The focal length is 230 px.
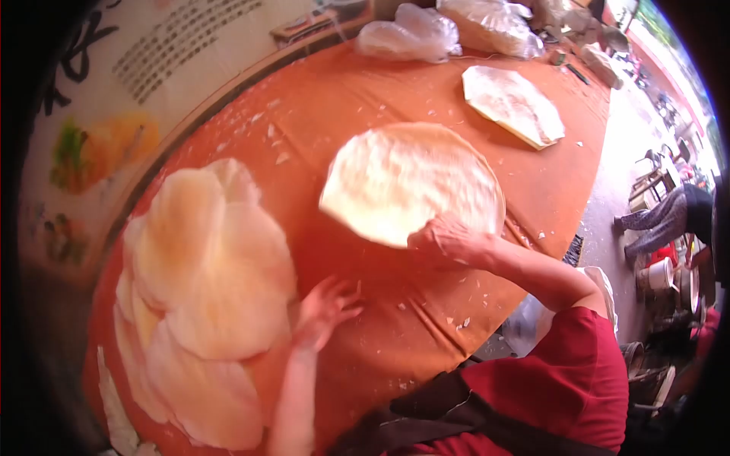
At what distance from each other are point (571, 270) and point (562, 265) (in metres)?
0.015

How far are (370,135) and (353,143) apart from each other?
50 millimetres

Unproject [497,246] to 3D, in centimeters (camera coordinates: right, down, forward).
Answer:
(15.5, 2.3, 26.4)

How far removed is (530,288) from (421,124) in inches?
16.46

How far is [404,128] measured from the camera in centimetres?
50.1

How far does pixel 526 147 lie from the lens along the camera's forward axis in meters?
0.502

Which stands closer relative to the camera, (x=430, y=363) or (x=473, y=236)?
(x=473, y=236)

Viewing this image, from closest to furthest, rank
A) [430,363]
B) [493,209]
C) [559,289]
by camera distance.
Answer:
1. [559,289]
2. [430,363]
3. [493,209]

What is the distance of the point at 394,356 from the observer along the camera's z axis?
1.261 feet

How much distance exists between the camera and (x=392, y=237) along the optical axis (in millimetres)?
388

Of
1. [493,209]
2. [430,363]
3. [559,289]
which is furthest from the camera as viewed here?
[493,209]

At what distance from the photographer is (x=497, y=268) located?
10.17 inches

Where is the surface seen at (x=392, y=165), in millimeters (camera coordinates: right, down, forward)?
(38, -133, 482)

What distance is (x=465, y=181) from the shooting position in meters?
0.471

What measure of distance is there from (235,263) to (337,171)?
0.914 feet

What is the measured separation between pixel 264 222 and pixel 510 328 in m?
0.994

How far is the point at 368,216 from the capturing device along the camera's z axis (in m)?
0.411

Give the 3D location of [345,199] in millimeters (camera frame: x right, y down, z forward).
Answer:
(-53, -53, 424)

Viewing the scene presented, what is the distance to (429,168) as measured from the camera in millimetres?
483

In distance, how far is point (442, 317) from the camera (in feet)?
1.323

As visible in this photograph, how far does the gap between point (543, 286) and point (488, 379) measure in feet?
0.464

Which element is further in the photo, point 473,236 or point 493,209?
point 493,209
